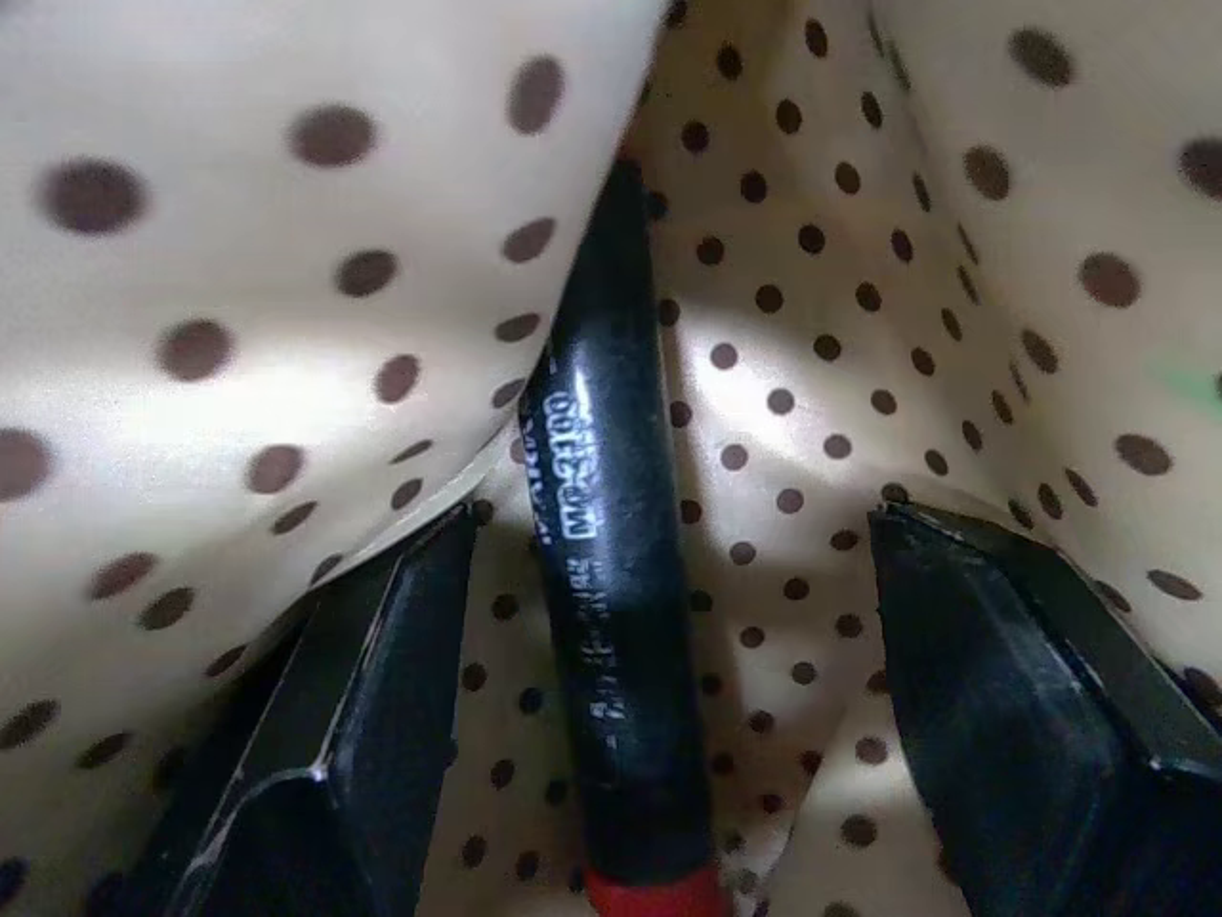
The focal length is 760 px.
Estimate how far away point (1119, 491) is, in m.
0.066
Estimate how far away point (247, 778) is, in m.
0.058
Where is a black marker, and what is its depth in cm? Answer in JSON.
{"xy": [611, 575], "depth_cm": 9.3}
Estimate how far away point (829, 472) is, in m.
0.104
